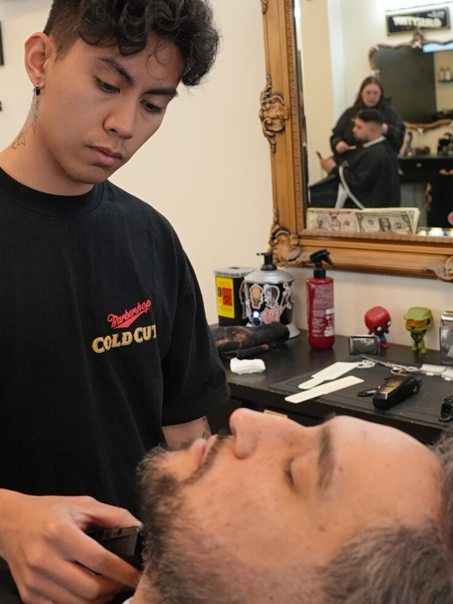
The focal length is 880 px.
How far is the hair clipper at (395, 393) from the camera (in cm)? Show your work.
Endpoints: (373, 407), (418, 377)
True size ≈ 11.0 cm
Apparent size = √((418 - 373)² + (407 - 377)²) = 54 px
Distance from the camera = focal length · true size / apparent size = 880 · 11.0 / 54 = 179.3 cm
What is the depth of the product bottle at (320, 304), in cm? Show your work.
Endpoints: (319, 249), (321, 349)
True size ≈ 25.4 cm
Apparent size = √((321 - 319)² + (349 - 249)²) = 100 px
Distance from the camera = focal length · true size / apparent size = 880 · 25.4 / 100 = 223.5 cm
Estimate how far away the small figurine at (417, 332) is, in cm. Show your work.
Endpoints: (410, 307), (424, 354)
True size ≈ 11.8 cm
Apparent size = √((424 - 410)² + (354 - 307)²) = 49 px
Distance from the camera = focal length · true size / apparent size = 880 · 11.8 / 49 = 211.9 cm
